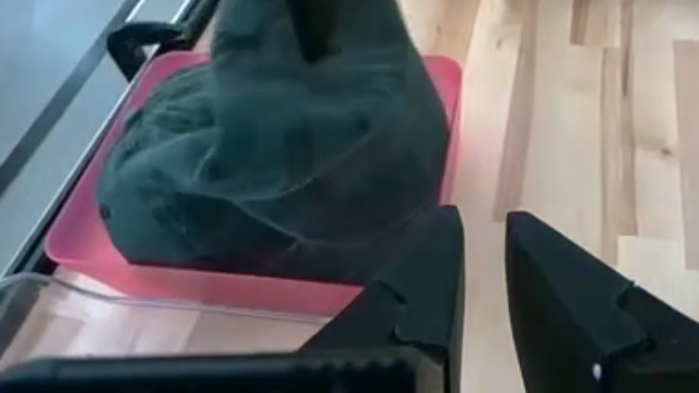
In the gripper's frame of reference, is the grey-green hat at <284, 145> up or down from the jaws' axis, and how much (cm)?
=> down: 5.2 centimetres
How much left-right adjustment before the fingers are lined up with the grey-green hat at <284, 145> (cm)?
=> left: 8.6 centimetres
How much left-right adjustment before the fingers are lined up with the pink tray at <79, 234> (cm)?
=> left: 25.2 centimetres
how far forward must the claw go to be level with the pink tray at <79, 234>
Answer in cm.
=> 25.4 centimetres
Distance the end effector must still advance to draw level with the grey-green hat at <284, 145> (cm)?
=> 17.9 centimetres
